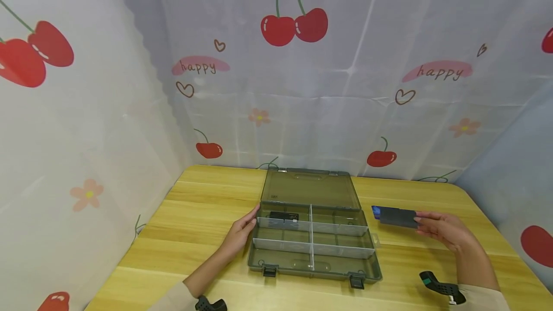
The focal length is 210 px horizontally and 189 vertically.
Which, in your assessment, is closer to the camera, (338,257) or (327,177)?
(338,257)

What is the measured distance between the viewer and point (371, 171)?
0.751m

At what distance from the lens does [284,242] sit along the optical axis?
0.518 m

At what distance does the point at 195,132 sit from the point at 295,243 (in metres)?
0.503

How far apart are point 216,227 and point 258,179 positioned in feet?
0.759

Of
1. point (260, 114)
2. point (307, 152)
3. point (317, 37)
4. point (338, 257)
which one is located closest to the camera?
point (317, 37)

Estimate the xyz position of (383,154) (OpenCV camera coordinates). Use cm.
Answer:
(36.8, -0.2, 69.6)

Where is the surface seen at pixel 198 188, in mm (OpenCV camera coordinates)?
(-262, 126, 711)

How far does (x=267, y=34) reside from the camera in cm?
47.8

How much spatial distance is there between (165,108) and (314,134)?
1.503 feet

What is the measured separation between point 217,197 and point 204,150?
20.5 cm

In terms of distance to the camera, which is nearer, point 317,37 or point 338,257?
point 317,37

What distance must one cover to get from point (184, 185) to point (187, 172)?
71 mm

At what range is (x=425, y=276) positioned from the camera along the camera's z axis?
1.420ft

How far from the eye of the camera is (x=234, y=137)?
710 mm

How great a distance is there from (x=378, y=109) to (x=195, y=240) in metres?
0.645

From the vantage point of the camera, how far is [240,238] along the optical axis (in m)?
0.496

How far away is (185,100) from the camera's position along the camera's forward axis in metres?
0.623

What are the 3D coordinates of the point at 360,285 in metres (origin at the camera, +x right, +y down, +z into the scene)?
(0.183, 0.307, 0.437)

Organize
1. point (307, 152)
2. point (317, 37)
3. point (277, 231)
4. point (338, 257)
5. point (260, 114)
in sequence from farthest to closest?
point (307, 152), point (260, 114), point (277, 231), point (338, 257), point (317, 37)

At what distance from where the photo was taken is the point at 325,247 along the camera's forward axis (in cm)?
51.4

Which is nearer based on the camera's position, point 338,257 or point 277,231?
point 338,257

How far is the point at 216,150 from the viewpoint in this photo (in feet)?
2.484
